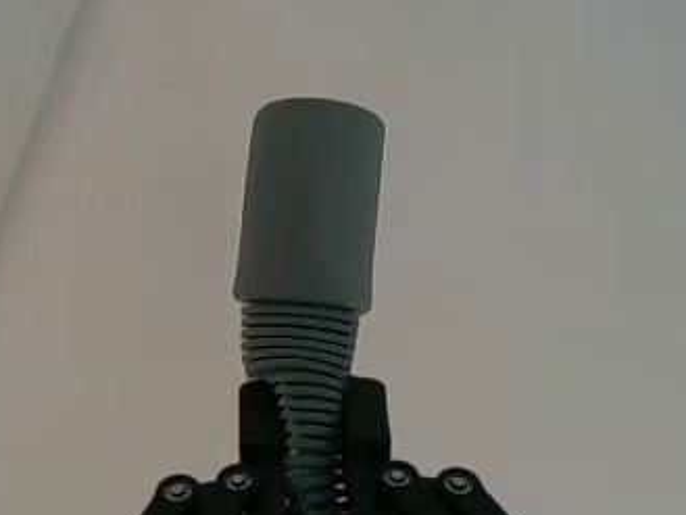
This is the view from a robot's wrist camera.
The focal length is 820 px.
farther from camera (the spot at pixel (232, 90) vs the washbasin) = Can't see any washbasin
viewer distance to the collar = 16.6 cm
